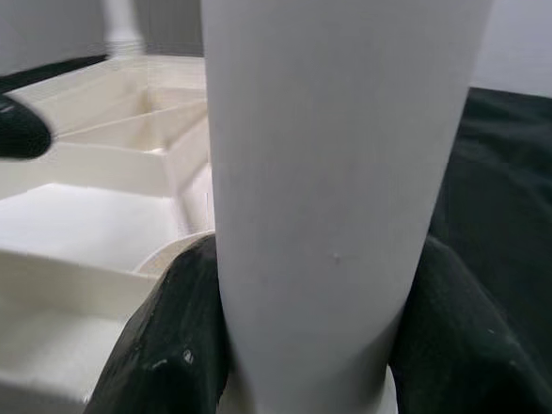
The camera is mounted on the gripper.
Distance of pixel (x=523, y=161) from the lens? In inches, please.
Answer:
Pixel (x=523, y=161) appears at a camera distance of 14.3 in.
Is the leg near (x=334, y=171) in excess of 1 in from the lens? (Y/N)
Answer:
Y
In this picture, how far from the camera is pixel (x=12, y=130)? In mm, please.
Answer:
In camera coordinates, pixel (x=12, y=130) has a depth of 116 mm.
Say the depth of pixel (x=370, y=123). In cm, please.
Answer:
From where the picture was taken, pixel (x=370, y=123) is about 5.1 cm away.
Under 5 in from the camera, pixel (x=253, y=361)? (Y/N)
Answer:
Y
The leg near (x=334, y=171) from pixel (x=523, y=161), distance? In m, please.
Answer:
The distance separating the leg near (x=334, y=171) and pixel (x=523, y=161) is roughly 0.386 m.
